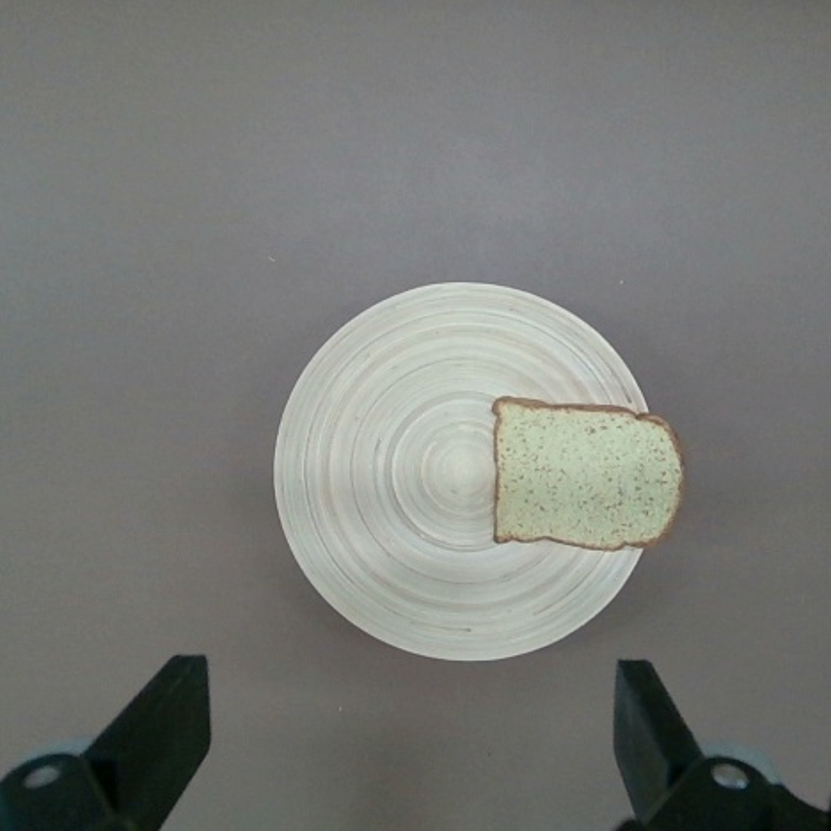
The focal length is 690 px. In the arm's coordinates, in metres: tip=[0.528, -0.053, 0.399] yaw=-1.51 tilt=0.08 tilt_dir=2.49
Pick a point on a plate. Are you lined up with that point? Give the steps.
Plate: pixel (400, 494)
Where the gripper would land: (471, 416)
Offset right in the picture ≈ -0.059 m
Offset up in the picture ≈ -0.063 m
Picture right, in the arm's axes = (cos(yaw), sin(yaw)) = (cos(-1.51), sin(-1.51)) = (0.061, -0.998)
Picture up, in the arm's axes = (-sin(yaw), cos(yaw)) = (0.998, 0.061)
Move = offset right × picture right + offset up × picture up = -0.059 × (0.061, -0.998) + (-0.063) × (0.998, 0.061) = (-0.066, 0.055) m
New position = tip + move = (0.528, -0.053) + (-0.066, 0.055) = (0.462, 0.002) m
Distance to move = √((-0.066)² + 0.055²) = 0.086 m
Lined up (within 0.02 m)? 0.086 ≥ 0.02, so no
